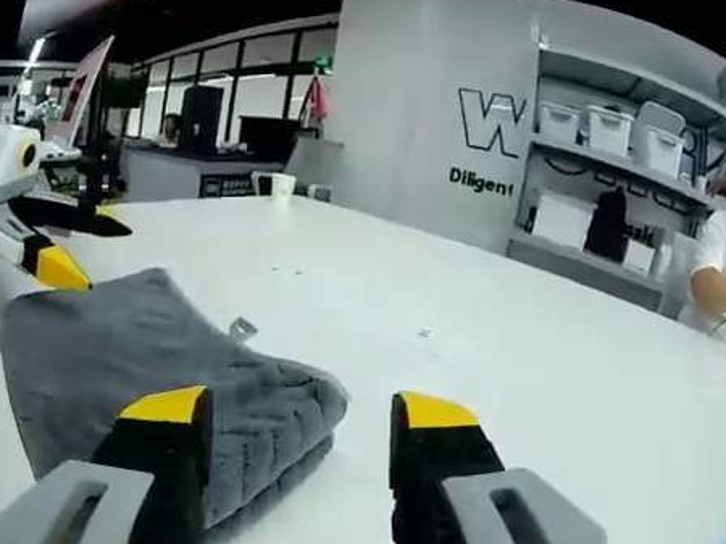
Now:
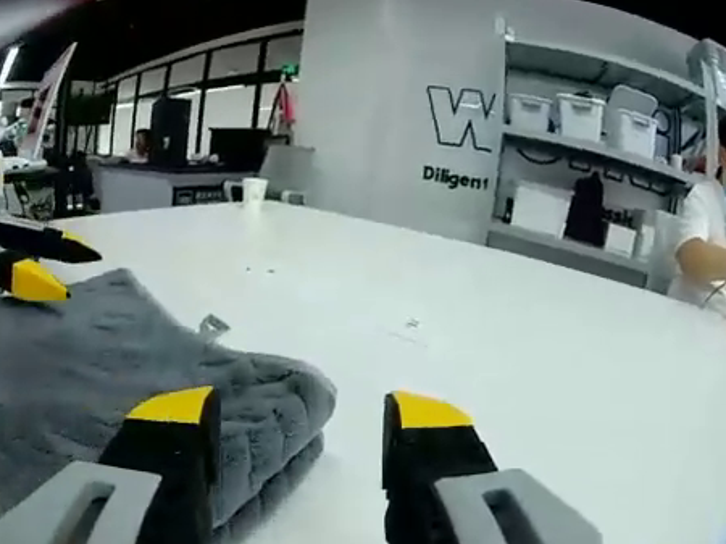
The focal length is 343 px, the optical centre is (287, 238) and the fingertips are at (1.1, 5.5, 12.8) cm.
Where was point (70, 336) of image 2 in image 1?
[110, 332]
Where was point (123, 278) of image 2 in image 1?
[159, 277]
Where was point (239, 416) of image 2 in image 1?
[267, 415]
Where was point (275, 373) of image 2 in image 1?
[298, 379]
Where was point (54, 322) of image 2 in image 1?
[92, 315]
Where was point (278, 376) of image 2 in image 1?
[300, 382]
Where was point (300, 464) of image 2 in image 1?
[312, 459]
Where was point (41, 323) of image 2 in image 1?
[77, 315]
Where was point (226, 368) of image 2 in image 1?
[254, 371]
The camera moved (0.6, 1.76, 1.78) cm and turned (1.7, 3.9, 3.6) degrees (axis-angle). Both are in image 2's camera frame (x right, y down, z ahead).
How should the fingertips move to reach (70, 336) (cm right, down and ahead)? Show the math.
Same point in image 1: (110, 332)
Lens distortion: too large to triangulate
Estimated depth ≈ 19.6 cm
Right of the camera ≈ -15.1 cm
Down from the camera ≈ 6.8 cm
Offset = (right, down, depth) − fingertips = (-15.1, 6.8, 19.6) − (1.1, 5.5, 12.8) = (-16.2, 1.3, 6.8) cm
Would the fingertips close on that exact spot? no
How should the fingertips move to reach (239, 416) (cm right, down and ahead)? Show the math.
Same point in image 1: (267, 415)
Lens distortion: too large to triangulate
Estimated depth ≈ 13.8 cm
Right of the camera ≈ -2.2 cm
Down from the camera ≈ 8.0 cm
Offset = (right, down, depth) − fingertips = (-2.2, 8.0, 13.8) − (1.1, 5.5, 12.8) = (-3.3, 2.5, 1.0) cm
Would the fingertips close on that exact spot? no
